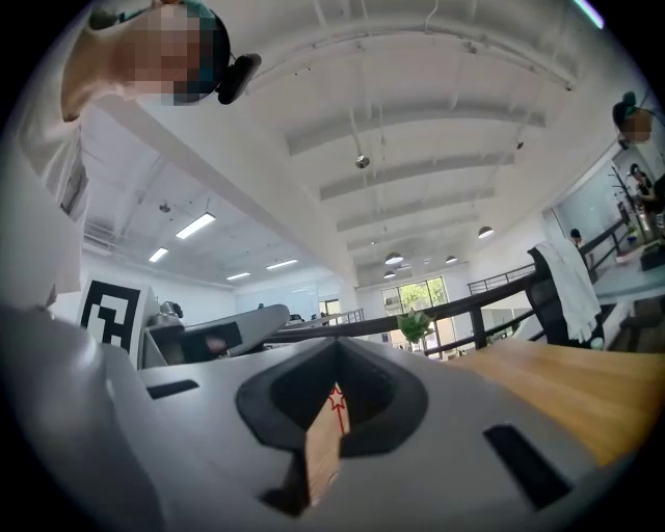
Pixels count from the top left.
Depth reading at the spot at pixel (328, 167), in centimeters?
286

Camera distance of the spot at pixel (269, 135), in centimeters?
171

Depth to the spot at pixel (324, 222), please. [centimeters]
383

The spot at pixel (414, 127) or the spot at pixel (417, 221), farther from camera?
spot at pixel (417, 221)

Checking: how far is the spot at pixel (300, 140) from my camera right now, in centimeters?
212

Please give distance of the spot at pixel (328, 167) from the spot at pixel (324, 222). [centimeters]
134

